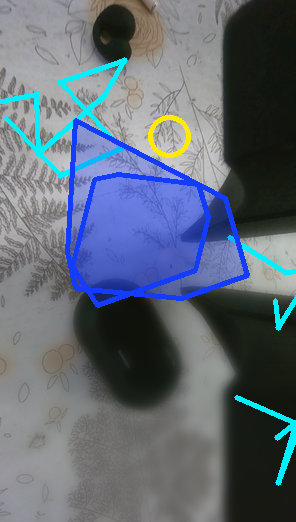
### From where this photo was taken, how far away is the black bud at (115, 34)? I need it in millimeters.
144

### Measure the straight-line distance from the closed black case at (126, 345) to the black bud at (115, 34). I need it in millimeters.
165

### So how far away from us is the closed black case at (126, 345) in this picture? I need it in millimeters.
119

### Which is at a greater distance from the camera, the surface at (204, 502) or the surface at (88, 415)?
surface at (204, 502)

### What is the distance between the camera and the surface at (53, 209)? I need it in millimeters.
133

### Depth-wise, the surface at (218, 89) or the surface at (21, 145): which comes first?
surface at (21, 145)

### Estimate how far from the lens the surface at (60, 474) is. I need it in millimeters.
126

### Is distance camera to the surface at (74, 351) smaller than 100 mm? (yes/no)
No

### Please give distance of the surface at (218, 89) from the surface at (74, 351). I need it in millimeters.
188

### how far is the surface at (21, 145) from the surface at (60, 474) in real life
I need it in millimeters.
162

